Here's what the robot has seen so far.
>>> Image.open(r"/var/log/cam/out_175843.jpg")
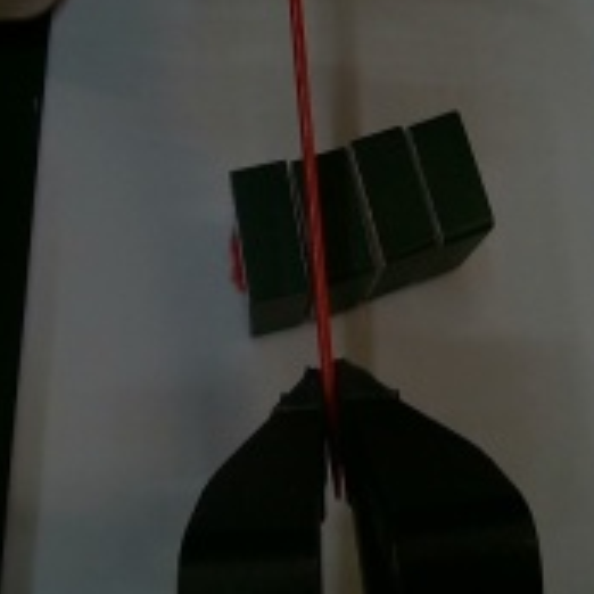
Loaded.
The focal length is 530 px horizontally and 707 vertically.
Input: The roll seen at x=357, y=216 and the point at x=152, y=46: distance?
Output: Straight line: 111 mm.
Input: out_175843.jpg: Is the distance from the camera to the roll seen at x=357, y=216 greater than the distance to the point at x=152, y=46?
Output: no
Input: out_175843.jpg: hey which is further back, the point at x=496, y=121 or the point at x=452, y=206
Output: The point at x=496, y=121 sits farther back.
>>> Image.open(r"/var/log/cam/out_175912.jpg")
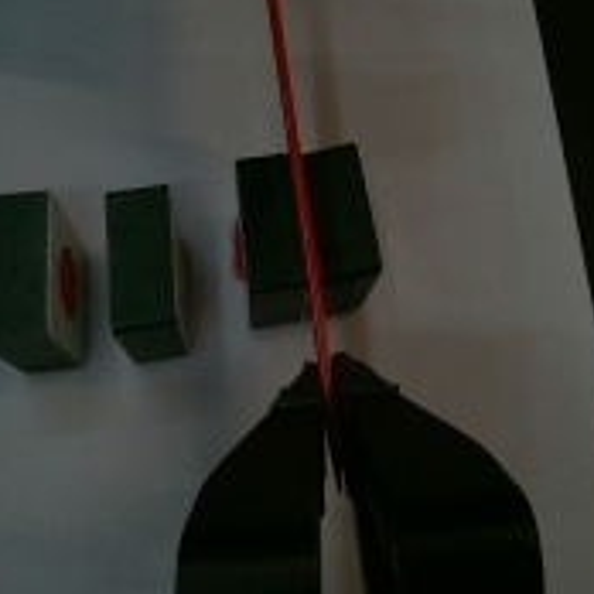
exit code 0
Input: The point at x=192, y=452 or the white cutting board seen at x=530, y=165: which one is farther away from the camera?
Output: That would be the white cutting board seen at x=530, y=165.
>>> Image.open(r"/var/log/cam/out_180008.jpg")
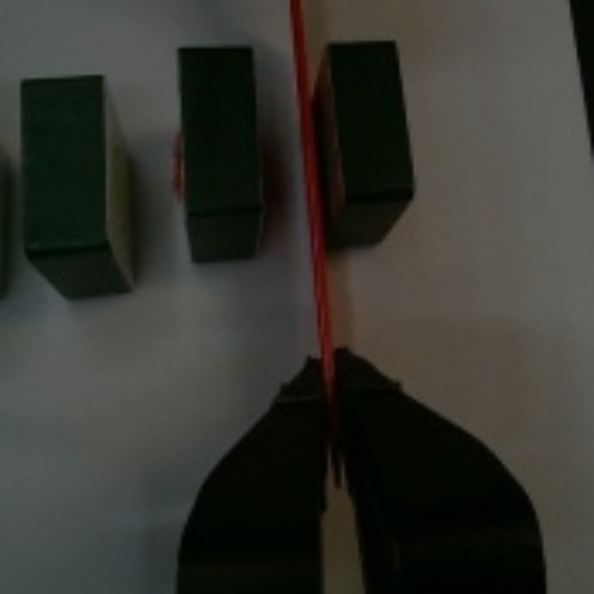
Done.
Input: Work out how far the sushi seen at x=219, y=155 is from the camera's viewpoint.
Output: The depth is 129 mm.
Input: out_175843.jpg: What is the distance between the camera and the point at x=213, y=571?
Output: Maybe 71 mm.
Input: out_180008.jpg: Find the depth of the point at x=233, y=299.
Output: The point at x=233, y=299 sits about 160 mm away.
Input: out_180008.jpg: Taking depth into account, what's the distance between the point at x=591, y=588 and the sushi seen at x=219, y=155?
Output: It comes to 145 mm.
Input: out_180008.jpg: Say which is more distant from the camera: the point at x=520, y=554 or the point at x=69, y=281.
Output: Probably the point at x=69, y=281.
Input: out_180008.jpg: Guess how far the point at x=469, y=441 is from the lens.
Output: I'd estimate 90 mm.
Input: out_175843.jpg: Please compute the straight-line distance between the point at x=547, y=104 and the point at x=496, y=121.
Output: approx 25 mm
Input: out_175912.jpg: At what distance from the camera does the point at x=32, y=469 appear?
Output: 179 mm.
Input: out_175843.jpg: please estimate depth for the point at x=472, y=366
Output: About 199 mm.
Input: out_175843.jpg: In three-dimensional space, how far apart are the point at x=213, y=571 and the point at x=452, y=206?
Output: It comes to 131 mm.
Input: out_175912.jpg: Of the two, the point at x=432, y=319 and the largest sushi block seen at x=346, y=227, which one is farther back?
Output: My answer is the point at x=432, y=319.
